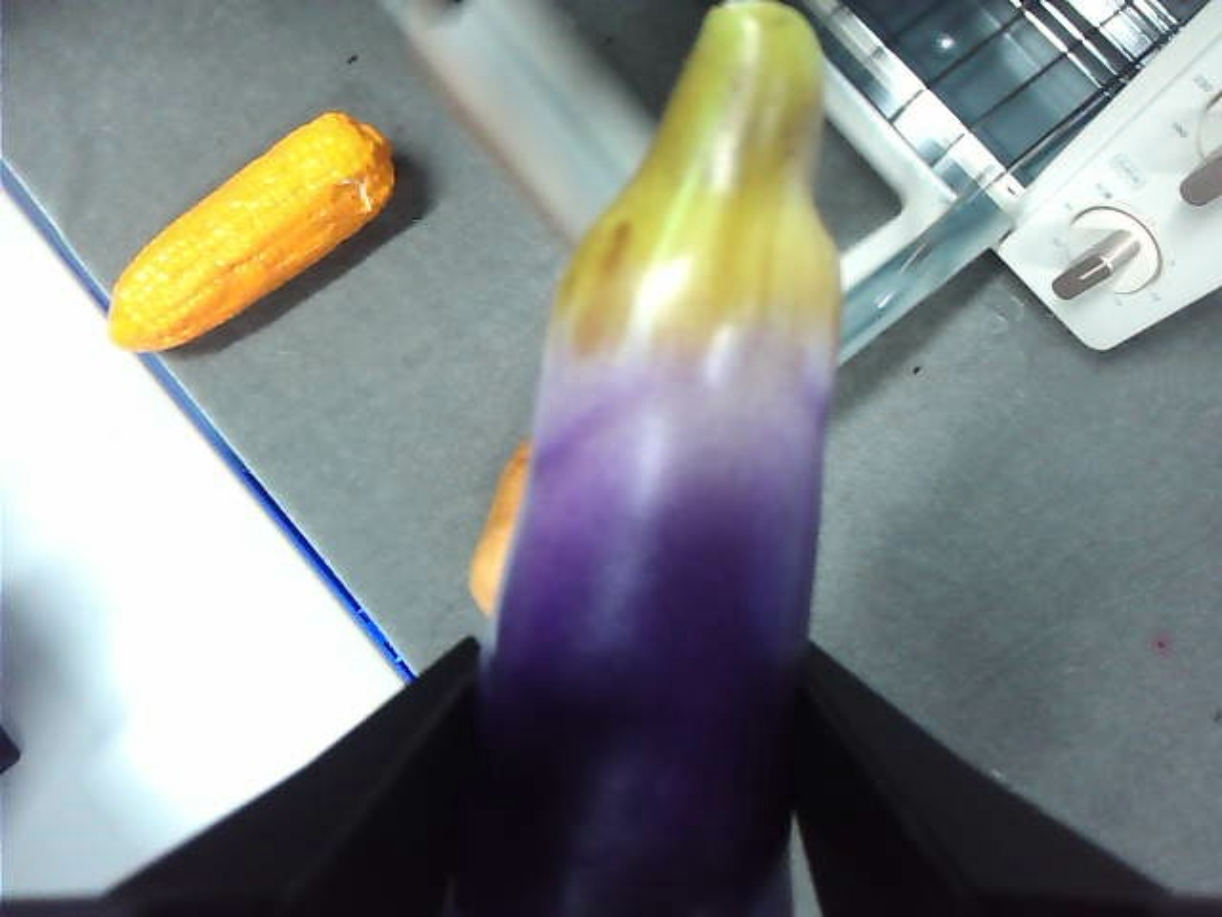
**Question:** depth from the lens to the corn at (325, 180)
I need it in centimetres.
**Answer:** About 35.4 centimetres

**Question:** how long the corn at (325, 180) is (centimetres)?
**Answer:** About 13.7 centimetres

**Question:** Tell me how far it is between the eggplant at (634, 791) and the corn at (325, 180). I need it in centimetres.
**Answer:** About 32.8 centimetres

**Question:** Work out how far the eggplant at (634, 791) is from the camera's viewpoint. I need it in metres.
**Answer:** About 0.088 metres

